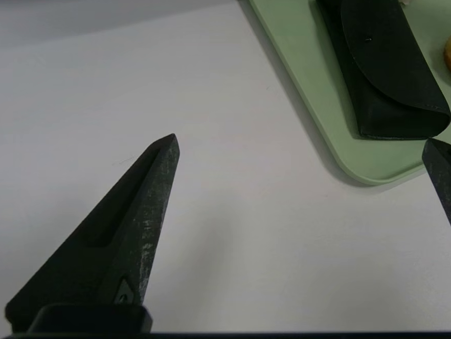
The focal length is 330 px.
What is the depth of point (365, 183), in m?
0.257
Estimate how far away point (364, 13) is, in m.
0.289
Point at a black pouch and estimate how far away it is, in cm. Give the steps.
Position in the image: (396, 94)
Edge pixels: (344, 78), (417, 45)
Span in the image = √((417 - 344)² + (78 - 45)²) = 80 px
Physical span ≈ 6.7 cm
Distance from the camera = focal length · physical span / span in the image = 330 · 6.7 / 80 = 27.6 cm
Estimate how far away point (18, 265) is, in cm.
20.4
